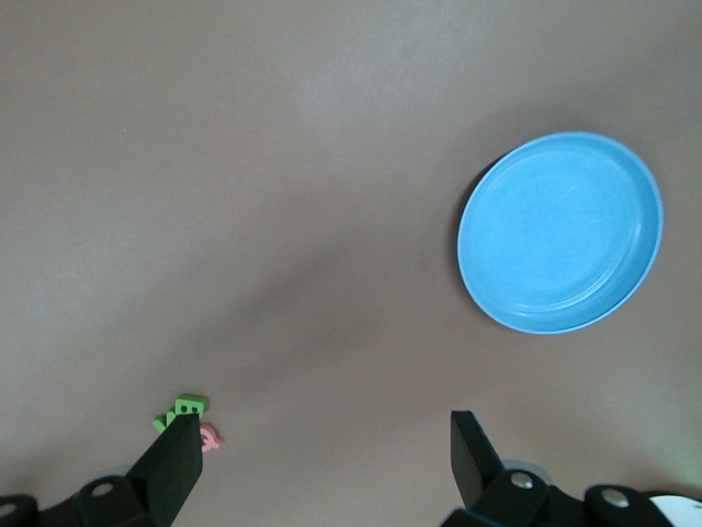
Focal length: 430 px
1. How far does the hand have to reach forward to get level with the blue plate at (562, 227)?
about 26.2 cm
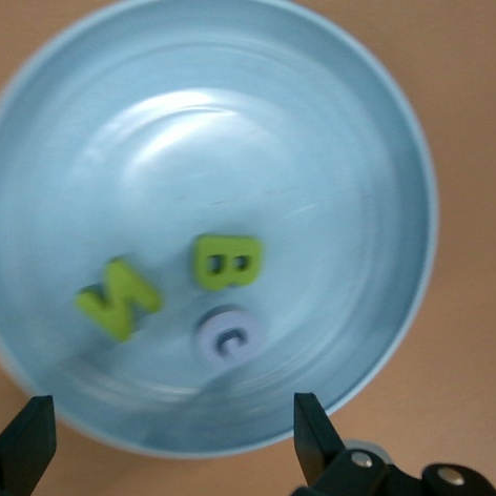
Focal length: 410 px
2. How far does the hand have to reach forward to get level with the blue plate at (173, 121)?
about 2.5 cm
